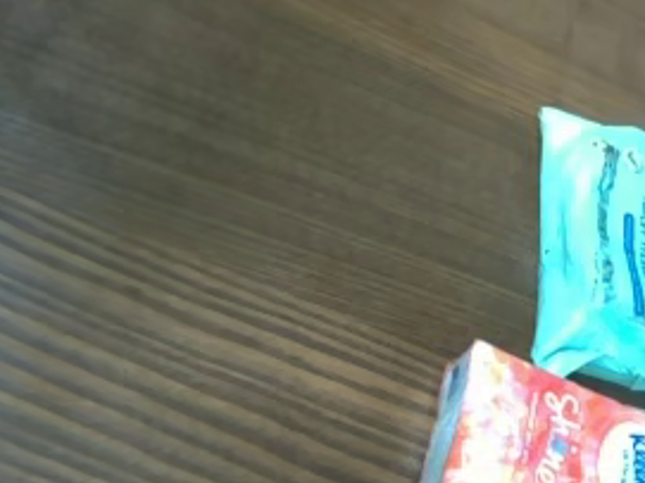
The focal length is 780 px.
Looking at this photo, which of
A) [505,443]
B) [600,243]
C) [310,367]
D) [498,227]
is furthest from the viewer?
[498,227]

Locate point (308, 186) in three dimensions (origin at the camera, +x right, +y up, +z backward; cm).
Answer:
(-0.4, 2.0, -28.8)

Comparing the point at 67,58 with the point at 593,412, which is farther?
the point at 67,58

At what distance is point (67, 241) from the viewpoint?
0.836ft

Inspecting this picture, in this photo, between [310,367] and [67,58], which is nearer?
[310,367]

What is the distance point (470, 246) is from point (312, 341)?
77 millimetres

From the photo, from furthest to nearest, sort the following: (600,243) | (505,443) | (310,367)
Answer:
(600,243) → (310,367) → (505,443)

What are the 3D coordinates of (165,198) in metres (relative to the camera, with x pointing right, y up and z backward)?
(-0.051, 0.014, -0.271)

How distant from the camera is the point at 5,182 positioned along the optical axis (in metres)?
0.26

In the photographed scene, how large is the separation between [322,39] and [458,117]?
64mm

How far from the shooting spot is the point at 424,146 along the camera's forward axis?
313mm

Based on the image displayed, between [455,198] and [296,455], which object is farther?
[455,198]

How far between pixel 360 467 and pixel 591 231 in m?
0.12

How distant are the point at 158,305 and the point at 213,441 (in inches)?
1.84

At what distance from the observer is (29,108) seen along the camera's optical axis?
0.897ft

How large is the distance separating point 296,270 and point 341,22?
120mm

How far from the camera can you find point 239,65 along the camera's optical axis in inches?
12.07

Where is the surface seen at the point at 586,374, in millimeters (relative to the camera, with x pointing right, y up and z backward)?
(100, -50, -280)

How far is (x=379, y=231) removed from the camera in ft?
0.94

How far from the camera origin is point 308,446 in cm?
24.2

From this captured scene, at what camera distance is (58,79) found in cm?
28.2

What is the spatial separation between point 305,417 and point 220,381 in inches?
1.14

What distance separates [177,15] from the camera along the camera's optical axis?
30.9 centimetres
